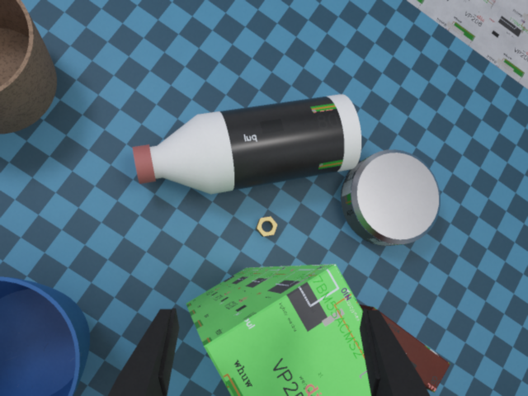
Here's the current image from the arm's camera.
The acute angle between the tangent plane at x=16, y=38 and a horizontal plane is 0 degrees.
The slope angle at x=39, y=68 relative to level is 89 degrees.
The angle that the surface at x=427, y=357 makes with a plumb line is 90 degrees.
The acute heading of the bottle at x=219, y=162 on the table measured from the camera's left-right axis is 12 degrees.
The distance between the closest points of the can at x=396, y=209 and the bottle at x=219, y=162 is 0.4 cm.
